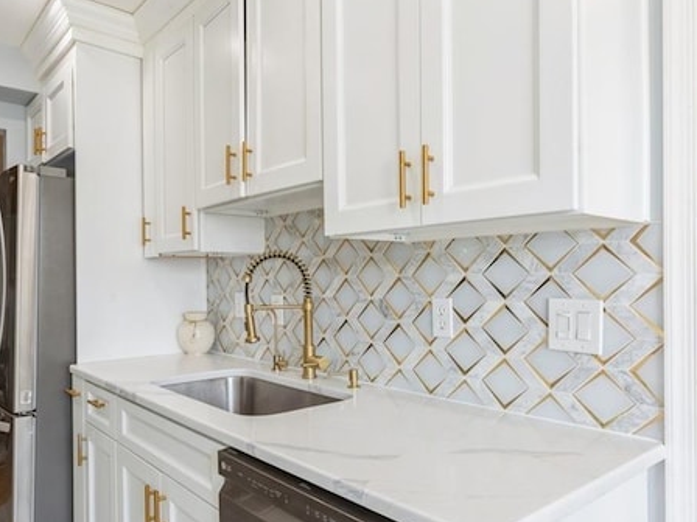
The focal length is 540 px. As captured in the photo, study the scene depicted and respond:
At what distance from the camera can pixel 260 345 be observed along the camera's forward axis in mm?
2290

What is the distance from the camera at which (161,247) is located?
2.35m

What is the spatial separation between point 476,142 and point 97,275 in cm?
184

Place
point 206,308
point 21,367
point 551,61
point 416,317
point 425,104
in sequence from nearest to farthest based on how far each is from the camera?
1. point 551,61
2. point 425,104
3. point 416,317
4. point 21,367
5. point 206,308

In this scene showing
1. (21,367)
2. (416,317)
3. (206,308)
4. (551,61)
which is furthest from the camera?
(206,308)

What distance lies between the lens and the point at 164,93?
7.55 ft

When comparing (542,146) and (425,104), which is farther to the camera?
(425,104)

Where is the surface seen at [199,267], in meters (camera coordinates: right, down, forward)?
(-0.75, 0.04, 2.71)

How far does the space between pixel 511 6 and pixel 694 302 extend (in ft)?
2.26

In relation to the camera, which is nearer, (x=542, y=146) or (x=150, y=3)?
(x=542, y=146)

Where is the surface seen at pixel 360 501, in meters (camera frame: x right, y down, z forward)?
(0.02, 0.41, 0.90)

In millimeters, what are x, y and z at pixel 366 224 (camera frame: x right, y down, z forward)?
(42, -89, 1353)

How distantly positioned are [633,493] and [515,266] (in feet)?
1.87

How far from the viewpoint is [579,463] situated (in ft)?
3.39

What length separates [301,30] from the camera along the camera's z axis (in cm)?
161

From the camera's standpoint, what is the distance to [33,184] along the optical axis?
2144 millimetres

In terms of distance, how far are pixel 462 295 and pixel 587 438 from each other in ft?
1.60

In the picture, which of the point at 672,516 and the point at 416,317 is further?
the point at 416,317

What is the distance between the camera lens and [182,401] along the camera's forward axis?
1.56 metres

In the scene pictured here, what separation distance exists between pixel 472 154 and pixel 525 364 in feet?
1.87

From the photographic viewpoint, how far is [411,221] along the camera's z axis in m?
1.25

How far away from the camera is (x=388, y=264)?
1744 mm

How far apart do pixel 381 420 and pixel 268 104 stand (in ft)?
3.36
